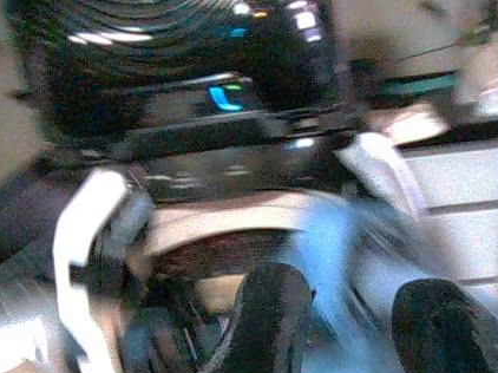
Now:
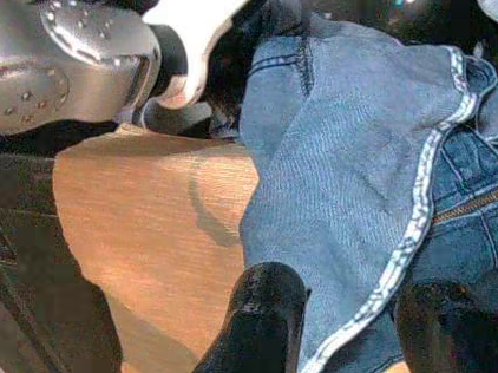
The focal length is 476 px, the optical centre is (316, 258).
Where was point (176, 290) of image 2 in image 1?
out of view
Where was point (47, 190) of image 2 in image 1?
hidden
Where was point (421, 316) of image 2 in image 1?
on the gripper
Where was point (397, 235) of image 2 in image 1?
hidden
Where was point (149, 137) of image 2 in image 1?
hidden
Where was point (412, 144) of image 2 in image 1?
hidden
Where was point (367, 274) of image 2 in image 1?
out of view
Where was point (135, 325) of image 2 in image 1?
out of view
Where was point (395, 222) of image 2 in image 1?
hidden
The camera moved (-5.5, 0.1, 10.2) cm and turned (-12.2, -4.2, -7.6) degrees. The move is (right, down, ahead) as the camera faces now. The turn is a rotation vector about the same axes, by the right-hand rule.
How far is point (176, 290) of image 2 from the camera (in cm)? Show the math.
Same point in image 1: out of view, so can't triangulate
Depth ~ 42.0 cm
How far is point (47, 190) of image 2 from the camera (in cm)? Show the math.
Same point in image 1: hidden, so can't triangulate
Depth ~ 40.0 cm
